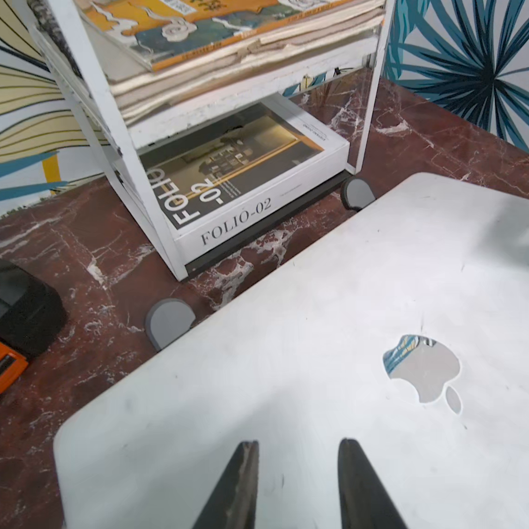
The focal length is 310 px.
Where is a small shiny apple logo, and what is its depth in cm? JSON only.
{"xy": [421, 363], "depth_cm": 16.0}
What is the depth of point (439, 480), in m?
0.13
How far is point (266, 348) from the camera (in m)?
0.17
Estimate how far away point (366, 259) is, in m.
0.21
